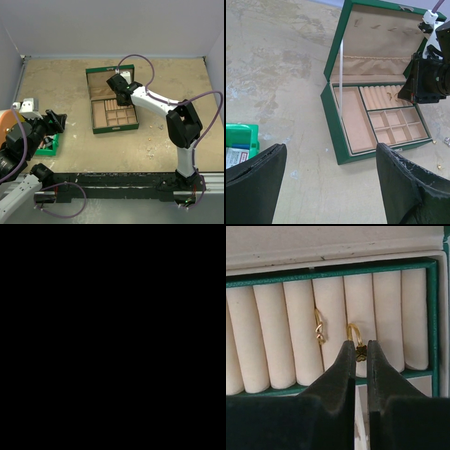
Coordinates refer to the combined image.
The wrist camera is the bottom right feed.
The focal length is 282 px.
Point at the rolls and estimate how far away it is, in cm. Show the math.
Location: (241, 339)
Edges: (235, 341), (262, 336)
Size in the image = sqrt((262 - 235)^2 + (341 - 336)^2) = 27 px
True size ≈ 1.5 cm
Depth = focal length * true size / size in the image = 282 * 1.5 / 27 = 15.7 cm
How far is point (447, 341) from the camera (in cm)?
16.0
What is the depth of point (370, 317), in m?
0.16
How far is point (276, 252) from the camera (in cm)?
14.0
